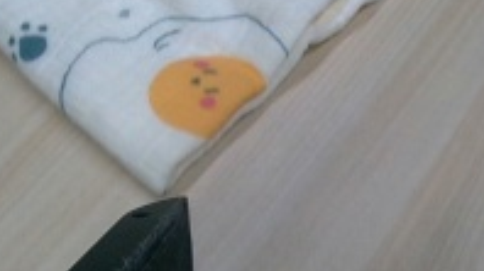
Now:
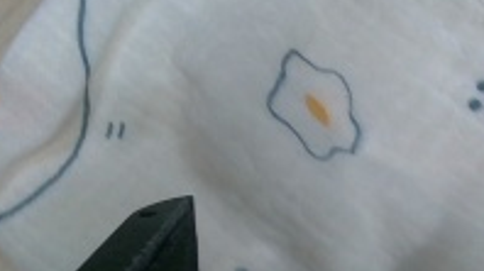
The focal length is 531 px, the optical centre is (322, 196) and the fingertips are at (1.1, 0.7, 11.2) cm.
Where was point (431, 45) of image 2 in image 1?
out of view
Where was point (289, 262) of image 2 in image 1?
[159, 5]
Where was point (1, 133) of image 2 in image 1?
out of view
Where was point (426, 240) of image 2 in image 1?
out of view
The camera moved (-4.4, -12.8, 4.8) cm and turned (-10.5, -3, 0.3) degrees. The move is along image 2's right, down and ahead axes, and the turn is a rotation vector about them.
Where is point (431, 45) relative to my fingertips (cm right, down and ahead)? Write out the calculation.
In image 1: out of view, so can't triangulate
Depth by eye ≈ 15.5 cm
Right of the camera = (x − centre x) × depth / focal length = (431 − 322) × 15.5 / 531 = 3.2 cm
Down from the camera = (y − centre y) × depth / focal length = (45 − 196) × 15.5 / 531 = -4.4 cm
Offset = (right, down, depth) − fingertips = (3.2, -4.4, 15.5) − (1.1, 0.7, 11.2) = (2.1, -5.1, 4.3) cm
Between the fingers? no
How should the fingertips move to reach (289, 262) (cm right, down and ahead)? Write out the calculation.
In image 1: (159, 5)
Lens distortion: small
With the camera's turn undone = (159, 5) rotated by (10.5, 3, -0.3) degrees = (175, -109)
Shift in y = -109 − 262 = -371 px
Pixels from centre = -109 − 196 = -305 px
Depth = (focal length × move down − pixels from centre × move ahead) / shift = (531 × (-12.8) − (-305) × 4.8) / (-371) = (-6796.8 − (-1464)) / (-371) = -5332.8 / (-371) = 14.4 cm
Right of the camera = (x − centre x) × depth / focal length = (289 − 322) × 14.4 / 531 = -0.9 cm
Down from the camera = (y − centre y) × depth / focal length = (262 − 196) × 14.4 / 531 = 1.8 cm
Offset = (right, down, depth) − fingertips = (-0.9, 1.8, 14.4) − (1.1, 0.7, 11.2) = (-2.0, 1.1, 3.2) cm
Between the fingers? no
